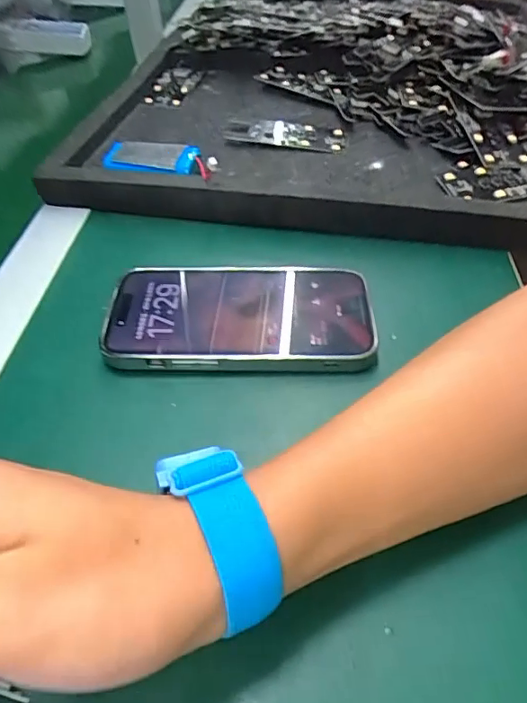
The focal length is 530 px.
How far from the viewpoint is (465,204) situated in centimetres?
34.0

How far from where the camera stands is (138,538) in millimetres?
150

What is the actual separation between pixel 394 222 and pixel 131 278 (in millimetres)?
175

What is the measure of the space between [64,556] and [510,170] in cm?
38.6

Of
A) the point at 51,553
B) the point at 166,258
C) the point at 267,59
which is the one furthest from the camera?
the point at 267,59

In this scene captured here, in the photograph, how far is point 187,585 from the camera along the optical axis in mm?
148

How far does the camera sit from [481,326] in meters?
0.231

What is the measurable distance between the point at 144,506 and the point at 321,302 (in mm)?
175

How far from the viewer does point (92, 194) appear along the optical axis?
0.384 metres

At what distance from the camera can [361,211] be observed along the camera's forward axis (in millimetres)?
350

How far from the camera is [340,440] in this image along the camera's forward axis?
187 millimetres

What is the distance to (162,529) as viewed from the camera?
156 mm

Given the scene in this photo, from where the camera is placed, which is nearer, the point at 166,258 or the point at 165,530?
the point at 165,530

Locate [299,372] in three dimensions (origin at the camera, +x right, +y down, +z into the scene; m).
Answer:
(0.019, 0.011, 0.282)

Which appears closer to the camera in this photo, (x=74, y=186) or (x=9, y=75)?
(x=74, y=186)

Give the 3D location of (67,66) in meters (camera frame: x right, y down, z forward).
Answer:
(-0.257, -0.374, 0.690)

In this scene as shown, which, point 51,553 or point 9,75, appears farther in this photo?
point 9,75

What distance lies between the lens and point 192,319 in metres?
0.294

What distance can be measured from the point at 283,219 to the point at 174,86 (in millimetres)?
253

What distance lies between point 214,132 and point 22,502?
0.396 m

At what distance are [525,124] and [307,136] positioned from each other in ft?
0.582

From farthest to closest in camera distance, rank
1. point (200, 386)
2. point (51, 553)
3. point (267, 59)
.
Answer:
point (267, 59), point (200, 386), point (51, 553)

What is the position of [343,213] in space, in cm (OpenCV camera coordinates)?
(5.4, -9.3, 35.4)
